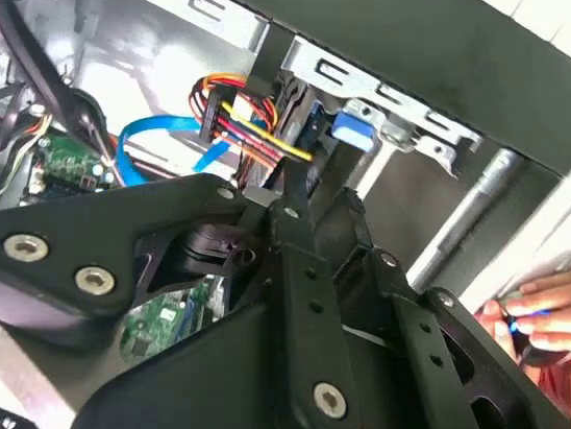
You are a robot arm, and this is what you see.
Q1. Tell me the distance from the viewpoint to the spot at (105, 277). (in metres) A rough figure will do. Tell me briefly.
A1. Around 0.07 metres.

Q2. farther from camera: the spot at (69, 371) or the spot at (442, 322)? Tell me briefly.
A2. the spot at (442, 322)

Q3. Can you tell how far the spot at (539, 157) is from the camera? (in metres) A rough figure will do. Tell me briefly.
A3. It's 0.16 metres away.

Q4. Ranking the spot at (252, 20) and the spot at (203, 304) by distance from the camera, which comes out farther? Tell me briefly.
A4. The spot at (203, 304) is further.

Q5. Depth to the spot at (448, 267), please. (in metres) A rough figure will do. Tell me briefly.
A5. 0.18 metres from the camera.

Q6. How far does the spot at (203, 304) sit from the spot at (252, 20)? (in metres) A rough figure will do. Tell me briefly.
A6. Straight line: 0.28 metres.

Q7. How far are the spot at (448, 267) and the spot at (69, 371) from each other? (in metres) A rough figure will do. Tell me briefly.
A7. I get 0.16 metres.

